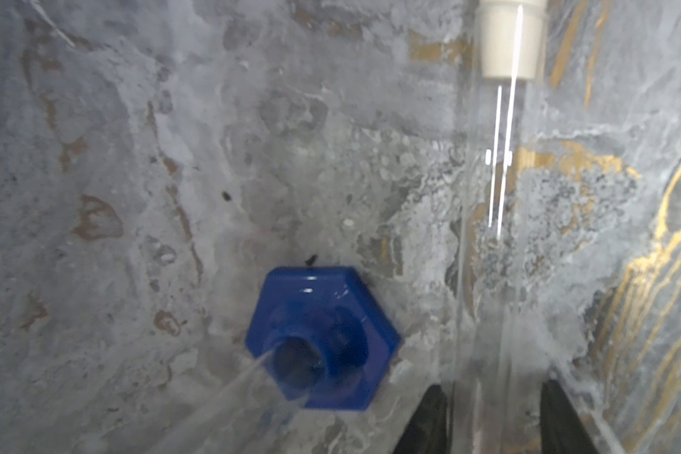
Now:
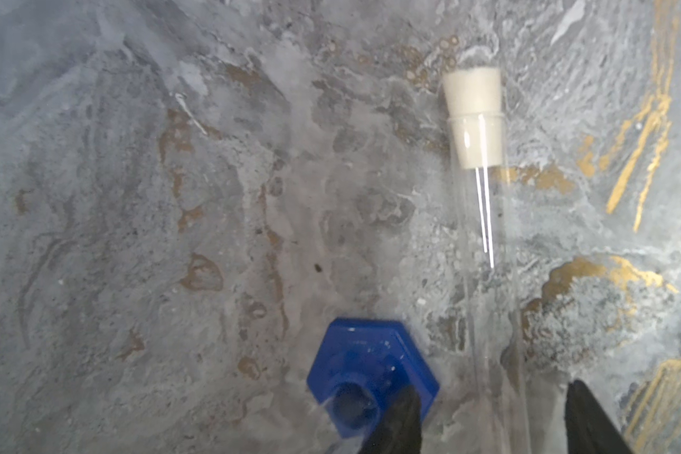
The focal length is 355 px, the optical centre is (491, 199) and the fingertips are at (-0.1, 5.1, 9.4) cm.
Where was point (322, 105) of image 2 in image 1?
out of view
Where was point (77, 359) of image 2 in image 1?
out of view
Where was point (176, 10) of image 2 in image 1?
out of view
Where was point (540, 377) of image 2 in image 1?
[491, 297]
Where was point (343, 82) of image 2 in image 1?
out of view
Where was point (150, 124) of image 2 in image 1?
[7, 41]
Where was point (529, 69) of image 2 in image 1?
out of view
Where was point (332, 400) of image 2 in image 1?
[271, 355]
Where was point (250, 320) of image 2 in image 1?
[159, 267]
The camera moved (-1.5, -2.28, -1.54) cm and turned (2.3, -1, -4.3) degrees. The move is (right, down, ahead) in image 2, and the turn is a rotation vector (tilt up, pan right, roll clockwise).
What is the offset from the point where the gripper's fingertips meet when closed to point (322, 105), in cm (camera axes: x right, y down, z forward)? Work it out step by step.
In image 1: out of view, so can't triangulate
Estimated depth ~ 10.5 cm
Right of the camera ~ -5.0 cm
Down from the camera ~ -2.6 cm
From the fingertips = (right, down, depth) - fingertips = (-5.0, -2.6, 10.5) - (-0.1, 5.1, 9.4) = (-4.9, -7.7, 1.1) cm
Would closing now pinch that exact spot? no
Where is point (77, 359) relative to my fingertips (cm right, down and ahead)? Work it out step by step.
In image 1: out of view, so can't triangulate
Estimated depth ~ 13.5 cm
Right of the camera ~ -15.8 cm
Down from the camera ~ 5.7 cm
From the fingertips = (right, down, depth) - fingertips = (-15.8, 5.7, 13.5) - (-0.1, 5.1, 9.4) = (-15.7, 0.6, 4.1) cm
Would closing now pinch that exact spot? no
